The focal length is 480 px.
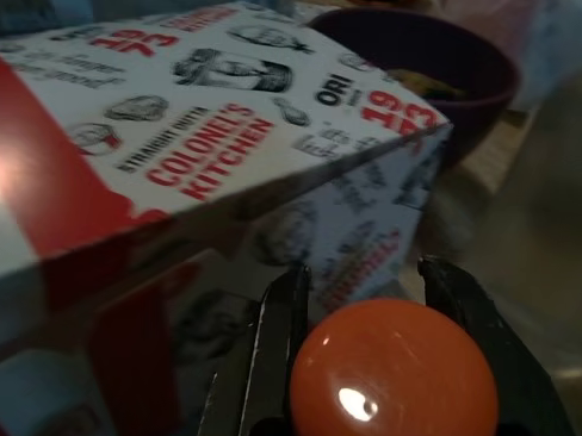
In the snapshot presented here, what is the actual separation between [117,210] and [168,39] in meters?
0.090

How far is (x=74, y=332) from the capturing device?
0.335ft

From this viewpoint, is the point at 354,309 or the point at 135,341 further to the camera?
the point at 135,341

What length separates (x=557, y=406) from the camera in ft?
0.208

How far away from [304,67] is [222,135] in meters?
0.054

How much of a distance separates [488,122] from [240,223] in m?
0.166

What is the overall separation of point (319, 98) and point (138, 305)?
0.267 feet

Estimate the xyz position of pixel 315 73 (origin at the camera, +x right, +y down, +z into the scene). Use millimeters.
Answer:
(8, -49, 162)

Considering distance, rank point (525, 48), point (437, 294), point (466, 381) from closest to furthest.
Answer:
point (466, 381)
point (437, 294)
point (525, 48)

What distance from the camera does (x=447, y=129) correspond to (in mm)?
157

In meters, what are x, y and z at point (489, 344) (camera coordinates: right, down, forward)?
(0.031, 0.019, 0.073)

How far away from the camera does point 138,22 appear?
177mm

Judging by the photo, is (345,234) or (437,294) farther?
(345,234)

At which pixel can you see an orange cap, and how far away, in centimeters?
(395,390), 6.0 centimeters

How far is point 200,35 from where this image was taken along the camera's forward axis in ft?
0.566

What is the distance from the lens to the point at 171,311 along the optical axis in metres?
0.118

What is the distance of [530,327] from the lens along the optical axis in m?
0.197

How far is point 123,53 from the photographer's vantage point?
0.500 feet
